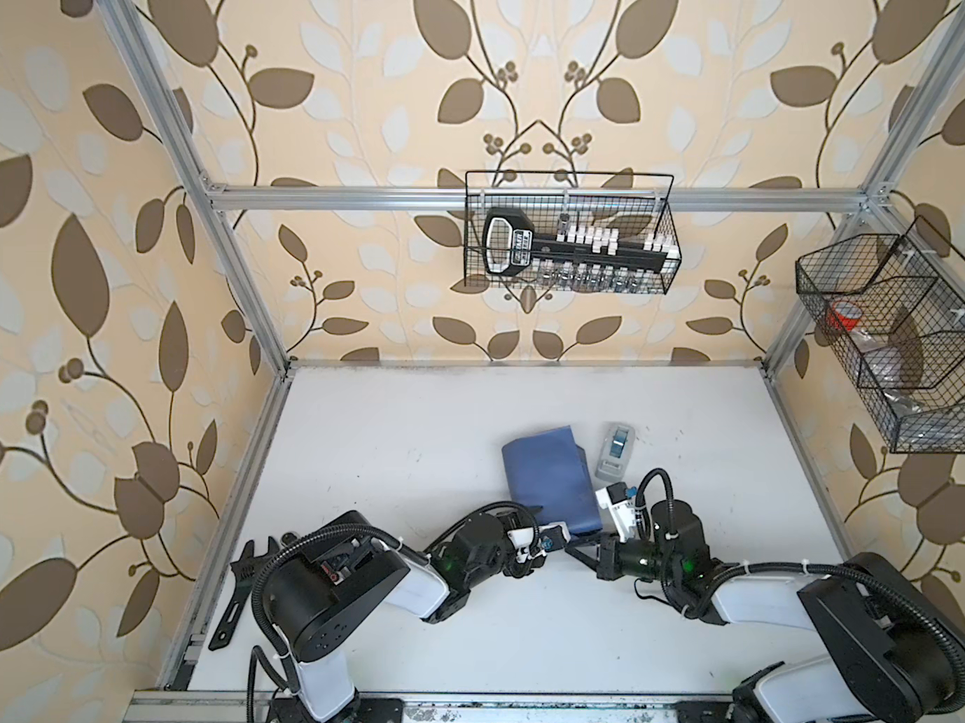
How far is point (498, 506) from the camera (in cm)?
80.1
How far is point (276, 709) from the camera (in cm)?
76.4
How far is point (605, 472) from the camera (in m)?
1.009
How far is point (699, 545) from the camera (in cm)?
71.4
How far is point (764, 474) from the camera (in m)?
1.038
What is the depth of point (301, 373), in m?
1.232
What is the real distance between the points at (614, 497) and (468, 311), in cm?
54.5
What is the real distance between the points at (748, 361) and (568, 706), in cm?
90.0
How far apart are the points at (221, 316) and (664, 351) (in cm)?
97.5
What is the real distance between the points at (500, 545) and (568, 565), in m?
0.185
